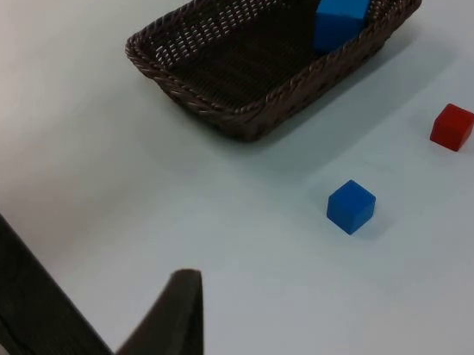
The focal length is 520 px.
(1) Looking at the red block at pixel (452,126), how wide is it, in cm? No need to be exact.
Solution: 4 cm
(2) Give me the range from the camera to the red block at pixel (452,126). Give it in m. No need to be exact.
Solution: 0.52 m
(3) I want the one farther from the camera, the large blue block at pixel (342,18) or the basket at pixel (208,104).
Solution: The large blue block
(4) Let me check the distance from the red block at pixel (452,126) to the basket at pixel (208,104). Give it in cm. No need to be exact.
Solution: 24 cm
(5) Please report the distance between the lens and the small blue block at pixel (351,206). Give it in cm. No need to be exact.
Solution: 46 cm
